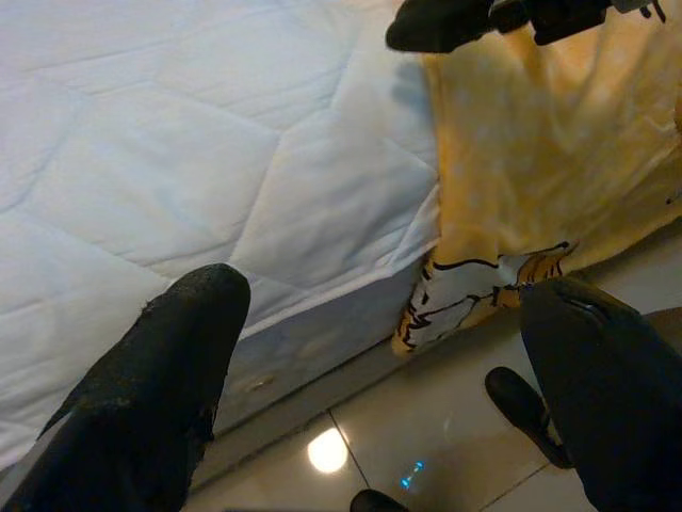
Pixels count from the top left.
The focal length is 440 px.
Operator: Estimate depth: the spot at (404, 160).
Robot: 26.6cm
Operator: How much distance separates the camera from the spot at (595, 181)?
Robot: 33.7cm
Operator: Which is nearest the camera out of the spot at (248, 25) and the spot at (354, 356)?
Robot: the spot at (248, 25)
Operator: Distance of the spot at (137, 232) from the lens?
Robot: 24.0cm
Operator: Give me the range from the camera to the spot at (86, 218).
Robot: 23.7cm
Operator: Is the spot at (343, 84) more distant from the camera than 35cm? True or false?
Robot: false
